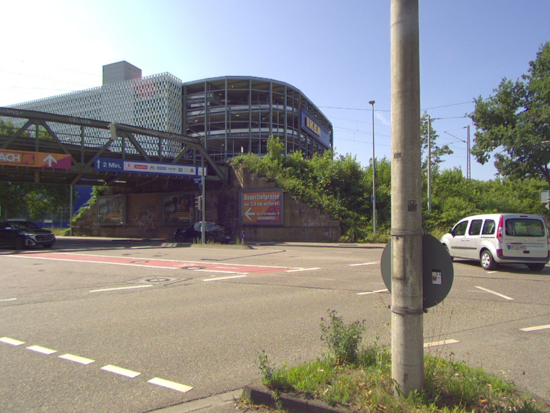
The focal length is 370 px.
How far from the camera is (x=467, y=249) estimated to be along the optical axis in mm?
13476

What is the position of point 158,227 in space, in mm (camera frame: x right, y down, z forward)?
(-11016, 1921, 34794)

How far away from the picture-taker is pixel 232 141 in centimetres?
7741

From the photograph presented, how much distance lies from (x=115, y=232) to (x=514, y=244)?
3415 cm

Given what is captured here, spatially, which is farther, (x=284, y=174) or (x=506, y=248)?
(x=284, y=174)

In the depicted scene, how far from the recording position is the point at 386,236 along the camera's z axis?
9.53ft

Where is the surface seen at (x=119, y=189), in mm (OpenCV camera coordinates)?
(-16005, -1698, 37683)

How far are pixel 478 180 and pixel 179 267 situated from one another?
166ft

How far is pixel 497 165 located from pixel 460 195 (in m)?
16.3

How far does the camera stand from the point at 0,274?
11.6 metres

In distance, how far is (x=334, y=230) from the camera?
2865 centimetres

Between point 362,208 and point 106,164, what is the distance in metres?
20.3

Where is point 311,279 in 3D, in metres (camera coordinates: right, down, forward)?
(1.00, 1.91, 10.20)

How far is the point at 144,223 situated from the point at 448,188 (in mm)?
30327

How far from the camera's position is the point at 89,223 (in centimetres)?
3811

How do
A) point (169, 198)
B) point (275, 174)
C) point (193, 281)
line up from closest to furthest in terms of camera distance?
1. point (193, 281)
2. point (275, 174)
3. point (169, 198)

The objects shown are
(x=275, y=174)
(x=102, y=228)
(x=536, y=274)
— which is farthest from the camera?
(x=102, y=228)

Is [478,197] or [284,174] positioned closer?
[284,174]

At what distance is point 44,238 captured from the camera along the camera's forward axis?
21383 mm

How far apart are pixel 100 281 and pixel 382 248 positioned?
9299mm

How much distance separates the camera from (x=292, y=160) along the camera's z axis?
114 ft

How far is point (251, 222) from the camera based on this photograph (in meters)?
30.9

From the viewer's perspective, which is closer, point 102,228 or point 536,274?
point 536,274
